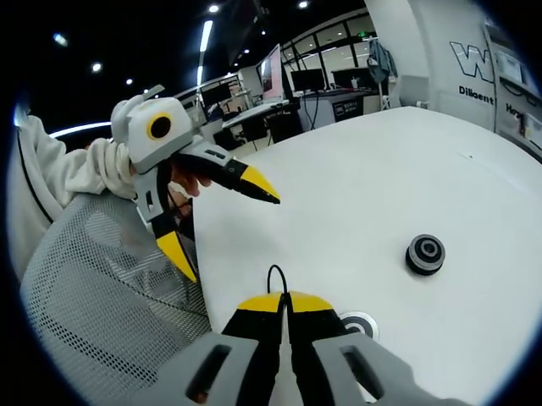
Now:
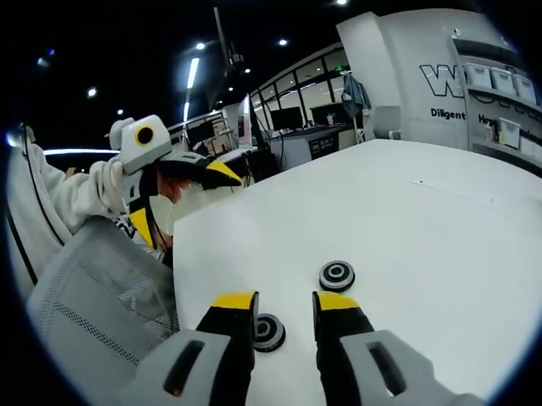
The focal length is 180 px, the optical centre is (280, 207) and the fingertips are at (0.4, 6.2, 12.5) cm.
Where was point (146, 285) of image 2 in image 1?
[158, 256]
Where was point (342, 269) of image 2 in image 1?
[434, 247]
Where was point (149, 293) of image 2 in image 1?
[162, 263]
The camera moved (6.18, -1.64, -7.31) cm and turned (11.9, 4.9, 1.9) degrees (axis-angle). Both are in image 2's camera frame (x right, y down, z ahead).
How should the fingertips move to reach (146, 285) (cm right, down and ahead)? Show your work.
In image 1: (158, 256)
Lens distortion: too large to triangulate
Estimated depth ≈ 21.6 cm
Right of the camera ≈ -22.2 cm
Down from the camera ≈ 13.0 cm
Offset = (right, down, depth) − fingertips = (-22.2, 13.0, 21.6) − (0.4, 6.2, 12.5) = (-22.6, 6.8, 9.1) cm
Would the fingertips close on that exact spot? no
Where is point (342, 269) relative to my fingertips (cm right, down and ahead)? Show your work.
In image 1: (434, 247)
Lens distortion: too large to triangulate
Estimated depth ≈ 19.3 cm
Right of the camera ≈ 7.3 cm
Down from the camera ≈ 7.3 cm
Offset = (right, down, depth) − fingertips = (7.3, 7.3, 19.3) − (0.4, 6.2, 12.5) = (6.9, 1.1, 6.8) cm
Would the fingertips close on that exact spot? no
